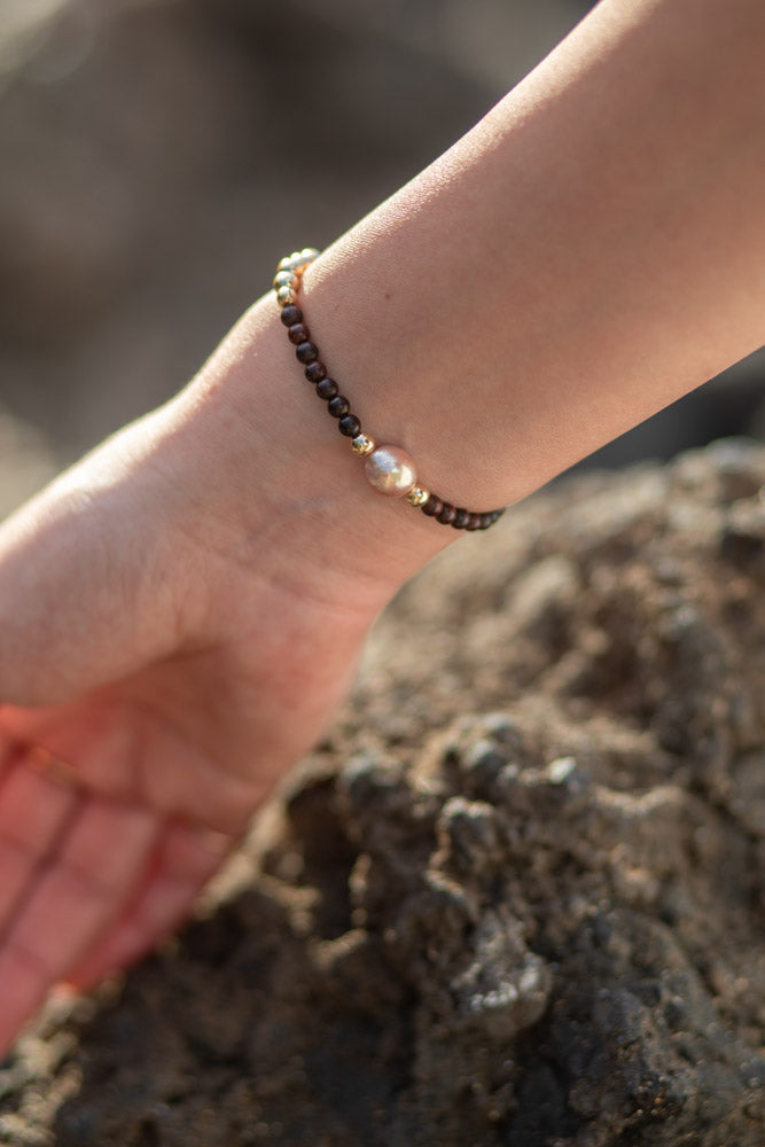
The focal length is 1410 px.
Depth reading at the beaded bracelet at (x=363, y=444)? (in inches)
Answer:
Around 9.6 inches.
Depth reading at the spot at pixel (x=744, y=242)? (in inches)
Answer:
Around 8.7 inches.
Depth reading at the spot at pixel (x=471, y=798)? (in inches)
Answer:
Around 10.0 inches.
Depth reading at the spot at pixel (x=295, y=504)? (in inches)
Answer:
Around 10.0 inches.
